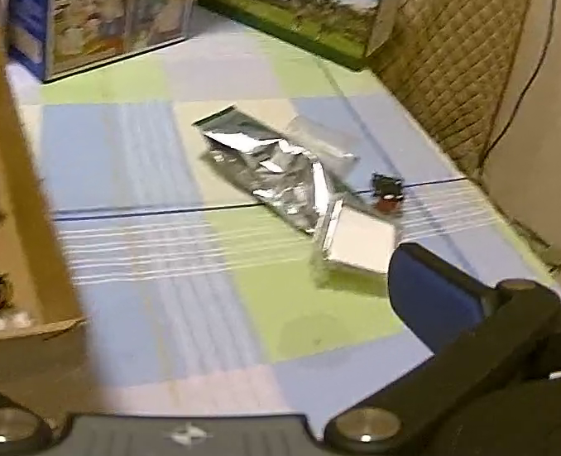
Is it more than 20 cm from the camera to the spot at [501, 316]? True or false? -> false
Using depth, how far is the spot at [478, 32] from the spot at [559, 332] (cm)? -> Straight line: 111.1 cm.
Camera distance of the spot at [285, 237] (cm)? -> 56.3 cm or so.
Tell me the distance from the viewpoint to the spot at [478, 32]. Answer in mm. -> Looks like 1083 mm.
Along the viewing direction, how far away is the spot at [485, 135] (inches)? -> Looks like 48.8 in.
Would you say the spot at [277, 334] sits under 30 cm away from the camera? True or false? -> false
